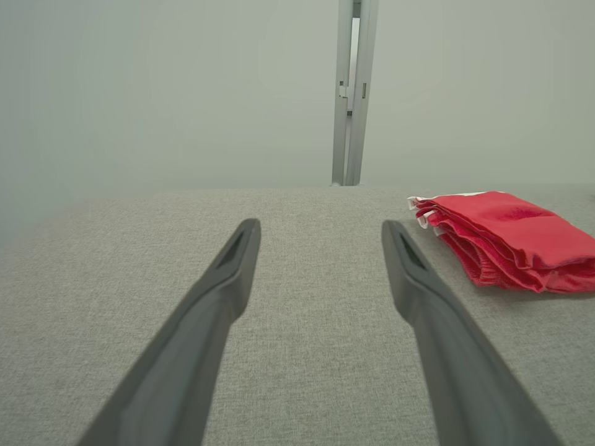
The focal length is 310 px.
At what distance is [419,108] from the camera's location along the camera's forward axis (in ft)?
2.425

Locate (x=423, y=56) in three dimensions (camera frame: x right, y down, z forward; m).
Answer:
(0.296, -0.395, 0.677)

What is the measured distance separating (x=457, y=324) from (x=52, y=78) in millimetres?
914

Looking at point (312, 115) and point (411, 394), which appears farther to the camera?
point (312, 115)

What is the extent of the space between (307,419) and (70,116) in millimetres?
845

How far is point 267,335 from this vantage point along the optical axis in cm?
24.5

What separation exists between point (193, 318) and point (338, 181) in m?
0.801

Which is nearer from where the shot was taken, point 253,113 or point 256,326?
point 256,326

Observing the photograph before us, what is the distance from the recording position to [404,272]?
0.085 metres

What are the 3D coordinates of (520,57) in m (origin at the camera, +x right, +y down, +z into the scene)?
(0.550, -0.408, 0.687)

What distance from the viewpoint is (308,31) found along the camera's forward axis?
2.146 ft

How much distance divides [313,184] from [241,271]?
76.0 centimetres

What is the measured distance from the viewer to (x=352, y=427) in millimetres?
191

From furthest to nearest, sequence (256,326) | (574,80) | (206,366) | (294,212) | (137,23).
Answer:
1. (574,80)
2. (137,23)
3. (294,212)
4. (256,326)
5. (206,366)

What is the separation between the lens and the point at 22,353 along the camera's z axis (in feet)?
0.780

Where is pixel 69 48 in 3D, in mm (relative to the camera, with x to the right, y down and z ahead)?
(-496, -382, 644)

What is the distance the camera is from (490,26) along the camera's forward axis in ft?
2.135

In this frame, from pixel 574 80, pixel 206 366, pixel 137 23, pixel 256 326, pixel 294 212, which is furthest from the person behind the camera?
pixel 574 80

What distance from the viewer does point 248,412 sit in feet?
0.654

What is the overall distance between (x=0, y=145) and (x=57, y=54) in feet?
0.941

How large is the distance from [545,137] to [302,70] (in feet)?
2.317

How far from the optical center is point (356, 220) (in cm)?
39.0

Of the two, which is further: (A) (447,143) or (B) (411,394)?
(A) (447,143)
